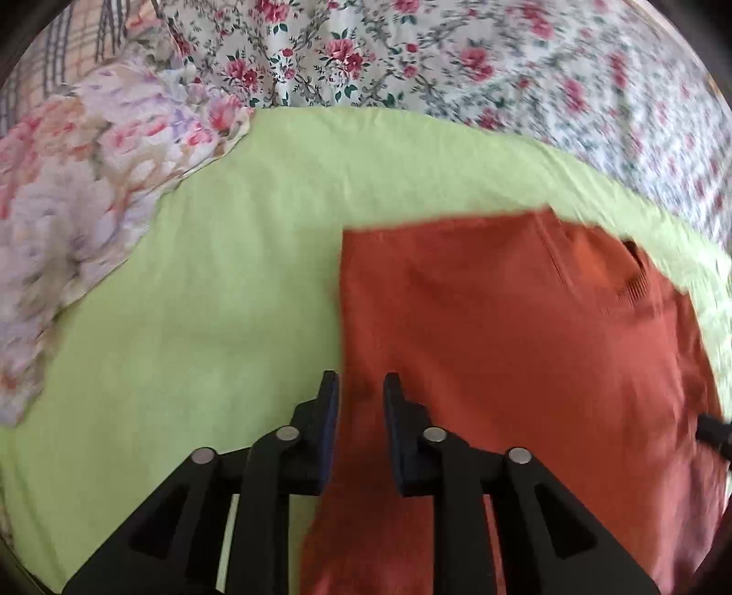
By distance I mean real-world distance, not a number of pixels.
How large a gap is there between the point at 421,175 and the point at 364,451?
22.4 cm

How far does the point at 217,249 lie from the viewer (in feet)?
0.65

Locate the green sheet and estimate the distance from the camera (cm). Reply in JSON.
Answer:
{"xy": [183, 298], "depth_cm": 18.1}

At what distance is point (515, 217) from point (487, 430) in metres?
0.17

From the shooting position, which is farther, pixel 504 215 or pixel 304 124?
pixel 304 124

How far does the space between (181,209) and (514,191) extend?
0.32 metres

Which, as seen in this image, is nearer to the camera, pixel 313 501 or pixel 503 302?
pixel 313 501

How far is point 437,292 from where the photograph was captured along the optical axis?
6.66 inches

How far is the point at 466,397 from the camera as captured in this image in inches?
5.52

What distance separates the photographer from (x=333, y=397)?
3.94 inches

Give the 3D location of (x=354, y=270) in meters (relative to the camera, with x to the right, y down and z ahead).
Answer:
(-0.004, -0.024, 0.174)

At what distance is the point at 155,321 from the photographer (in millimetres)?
172

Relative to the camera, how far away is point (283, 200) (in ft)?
0.72

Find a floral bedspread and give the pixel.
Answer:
(412, 55)

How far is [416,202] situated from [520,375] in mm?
156

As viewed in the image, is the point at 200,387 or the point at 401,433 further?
the point at 200,387

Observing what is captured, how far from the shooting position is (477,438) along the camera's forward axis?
130mm

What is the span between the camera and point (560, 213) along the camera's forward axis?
0.743ft

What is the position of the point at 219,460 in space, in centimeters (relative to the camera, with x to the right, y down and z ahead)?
(-4.1, 4.4, 6.7)
